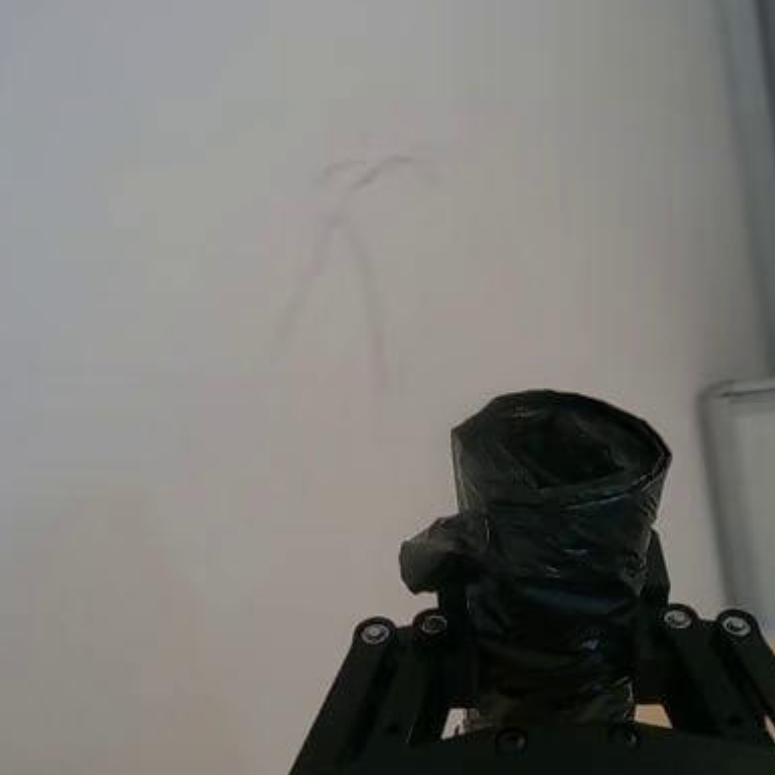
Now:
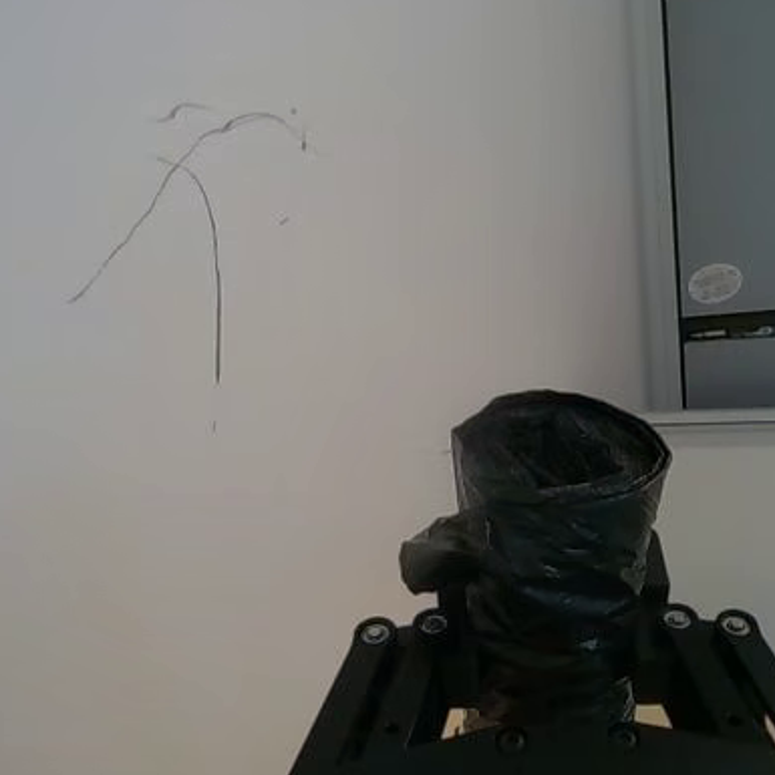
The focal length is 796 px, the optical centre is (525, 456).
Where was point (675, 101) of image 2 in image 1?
out of view
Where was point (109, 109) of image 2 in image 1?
[275, 183]
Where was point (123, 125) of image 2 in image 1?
[287, 194]
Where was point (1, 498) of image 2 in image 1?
[226, 520]
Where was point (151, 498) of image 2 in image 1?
[337, 508]
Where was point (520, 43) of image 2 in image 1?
[615, 34]
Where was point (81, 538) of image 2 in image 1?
[287, 547]
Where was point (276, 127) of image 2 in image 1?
[407, 168]
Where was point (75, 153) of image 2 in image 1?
[254, 227]
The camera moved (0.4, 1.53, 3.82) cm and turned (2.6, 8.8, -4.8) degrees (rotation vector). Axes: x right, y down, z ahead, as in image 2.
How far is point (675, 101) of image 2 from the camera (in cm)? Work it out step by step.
Match in image 1: out of view, so can't triangulate
Depth by eye ≈ 90.0 cm
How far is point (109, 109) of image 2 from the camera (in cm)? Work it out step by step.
Match in image 1: (275, 183)
Lens distortion: small
Without the rotation = (275, 183) rotated by (-2.6, -8.8, 4.8) degrees = (162, 182)
Parallax in y = 182 − 109 = 73 px
Pixels from centre = 182 − 456 = -274 px
Depth = (focal length × move down − pixels from centre × move ahead) ÷ parallax = (796 × 1.53 − (-274) × 3.82) ÷ 73 = (1217.88 − (-1046.68)) ÷ 73 = 2264.56 ÷ 73 = 31.0 cm
